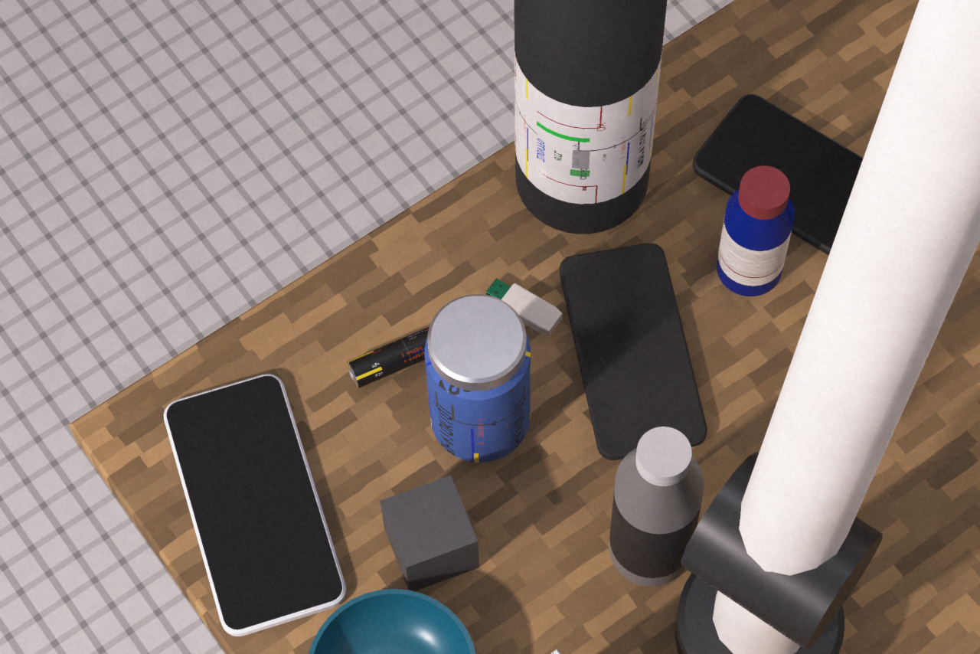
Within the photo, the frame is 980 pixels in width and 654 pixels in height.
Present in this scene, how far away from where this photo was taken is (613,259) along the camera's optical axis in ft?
4.628

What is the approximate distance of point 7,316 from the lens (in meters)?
2.444

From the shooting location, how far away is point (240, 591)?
51.77 inches

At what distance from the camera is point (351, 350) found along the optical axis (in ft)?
4.572

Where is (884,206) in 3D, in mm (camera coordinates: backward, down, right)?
(-885, -48, 159)

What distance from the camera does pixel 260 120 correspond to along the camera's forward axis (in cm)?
255.2

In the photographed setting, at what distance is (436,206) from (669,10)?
1.235 m

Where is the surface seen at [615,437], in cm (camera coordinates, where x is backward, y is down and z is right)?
(-135.6, 6.8, 7.8)

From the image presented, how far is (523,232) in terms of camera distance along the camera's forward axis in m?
1.429

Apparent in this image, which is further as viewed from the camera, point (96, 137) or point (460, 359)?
point (96, 137)

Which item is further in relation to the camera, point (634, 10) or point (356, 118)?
point (356, 118)

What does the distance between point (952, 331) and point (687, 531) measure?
0.252 meters

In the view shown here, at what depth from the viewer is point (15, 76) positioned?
2.584 meters

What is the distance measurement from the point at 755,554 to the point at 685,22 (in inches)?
60.70

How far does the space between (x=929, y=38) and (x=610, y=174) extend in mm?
562

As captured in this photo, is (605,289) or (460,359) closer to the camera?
(460,359)

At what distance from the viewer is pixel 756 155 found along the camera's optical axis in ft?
4.735
